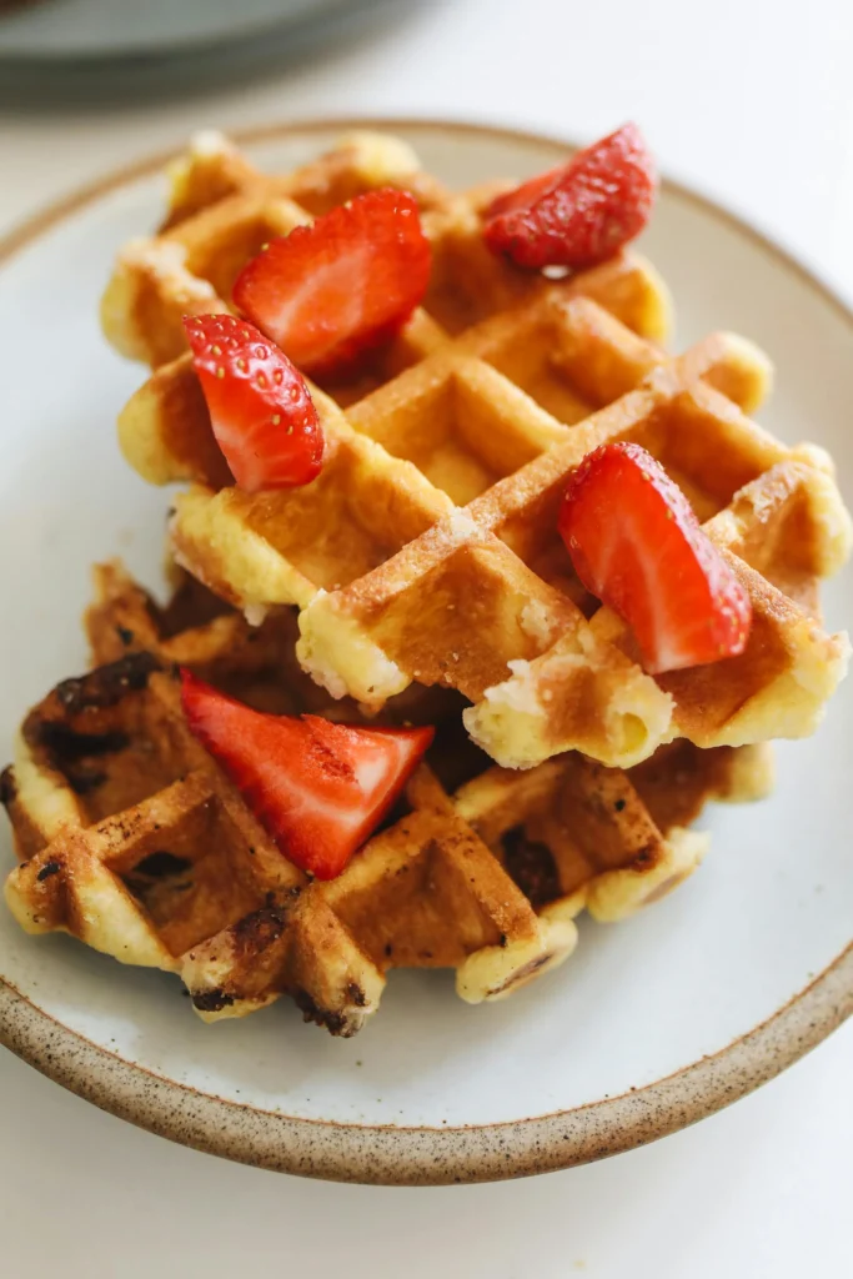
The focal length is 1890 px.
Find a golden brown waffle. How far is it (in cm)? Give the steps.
Position in the image: (305, 194)
Opposite edges: (131, 244), (661, 281)
Size in the image = √((661 - 131)² + (281 - 244)²) = 531 px
True size ≈ 8.2 cm
Depth = focal length × true size / size in the image = 1890 × 8.2 / 531 = 29.2 cm
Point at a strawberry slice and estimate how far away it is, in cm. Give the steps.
Position in the image: (306, 773)
Opposite edges: (185, 713), (385, 811)
Size in the image = √((385 - 185)² + (811 - 713)²) = 223 px
True size ≈ 3.0 cm
Depth = focal length × true size / size in the image = 1890 × 3.0 / 223 = 25.4 cm
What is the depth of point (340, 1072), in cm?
25.7
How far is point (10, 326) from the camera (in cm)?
32.2
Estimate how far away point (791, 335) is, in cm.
32.7
